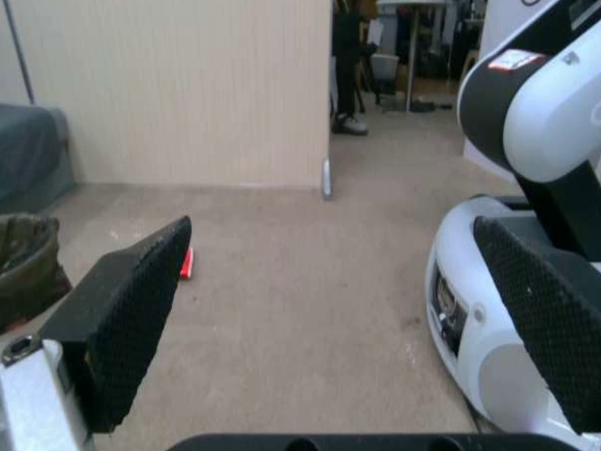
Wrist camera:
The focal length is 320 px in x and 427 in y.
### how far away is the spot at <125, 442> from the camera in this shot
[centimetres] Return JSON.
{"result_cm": 59}

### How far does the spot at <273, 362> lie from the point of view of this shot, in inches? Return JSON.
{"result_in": 29}

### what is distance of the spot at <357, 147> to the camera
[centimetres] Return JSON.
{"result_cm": 209}

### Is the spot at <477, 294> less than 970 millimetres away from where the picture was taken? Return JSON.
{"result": true}

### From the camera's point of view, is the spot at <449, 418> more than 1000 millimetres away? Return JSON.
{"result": false}

